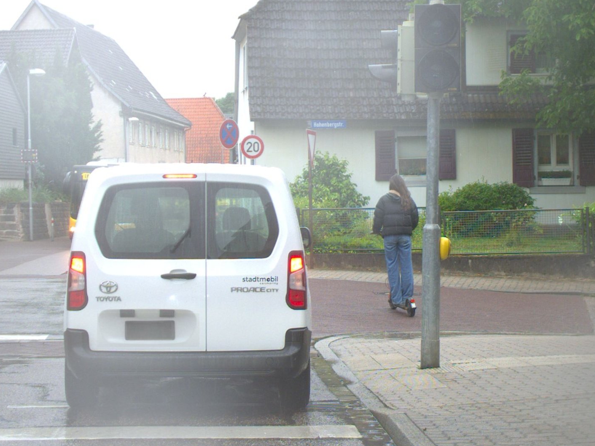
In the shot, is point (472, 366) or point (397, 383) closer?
point (397, 383)

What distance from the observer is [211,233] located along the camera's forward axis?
999 cm

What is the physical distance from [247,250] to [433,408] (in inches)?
69.6

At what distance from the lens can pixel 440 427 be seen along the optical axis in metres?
9.14

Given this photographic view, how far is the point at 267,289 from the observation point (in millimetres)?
9994

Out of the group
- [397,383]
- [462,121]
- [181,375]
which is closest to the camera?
[181,375]

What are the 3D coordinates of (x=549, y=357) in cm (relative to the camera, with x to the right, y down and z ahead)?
(226, 120, 1304)

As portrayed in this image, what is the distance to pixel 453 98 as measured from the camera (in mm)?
36849

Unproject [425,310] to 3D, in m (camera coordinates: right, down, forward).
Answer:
(1.68, 1.14, 19.00)

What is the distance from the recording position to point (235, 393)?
1068 centimetres

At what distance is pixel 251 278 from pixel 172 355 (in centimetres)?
76

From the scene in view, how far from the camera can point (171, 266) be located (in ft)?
32.7

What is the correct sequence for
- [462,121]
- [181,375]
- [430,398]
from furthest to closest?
[462,121], [430,398], [181,375]

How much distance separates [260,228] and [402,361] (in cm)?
393

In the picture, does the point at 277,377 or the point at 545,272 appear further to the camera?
the point at 545,272

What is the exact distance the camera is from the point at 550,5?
97.2ft

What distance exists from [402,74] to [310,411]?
12.5ft

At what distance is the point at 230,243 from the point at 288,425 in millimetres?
1312

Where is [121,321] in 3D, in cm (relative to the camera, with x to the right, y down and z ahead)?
(-122, 67, 998)

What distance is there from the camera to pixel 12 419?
32.8ft

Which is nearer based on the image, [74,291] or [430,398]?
[74,291]

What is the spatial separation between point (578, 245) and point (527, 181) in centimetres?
522

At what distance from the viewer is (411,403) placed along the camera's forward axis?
424 inches
